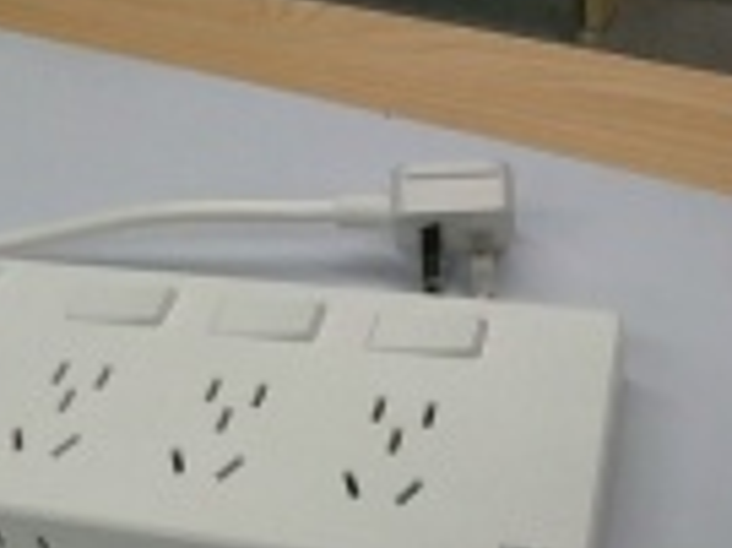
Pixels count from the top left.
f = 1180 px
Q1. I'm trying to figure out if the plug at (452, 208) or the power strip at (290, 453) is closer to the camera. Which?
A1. The power strip.

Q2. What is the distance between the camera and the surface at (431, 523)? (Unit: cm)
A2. 26.2 centimetres.

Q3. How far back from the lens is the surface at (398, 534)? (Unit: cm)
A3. 26.1 centimetres.

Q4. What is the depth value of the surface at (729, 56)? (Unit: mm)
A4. 1528 millimetres.

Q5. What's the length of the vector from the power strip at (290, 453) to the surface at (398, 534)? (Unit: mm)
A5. 36 millimetres.

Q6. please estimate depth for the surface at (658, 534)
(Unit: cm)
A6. 28.2 centimetres.

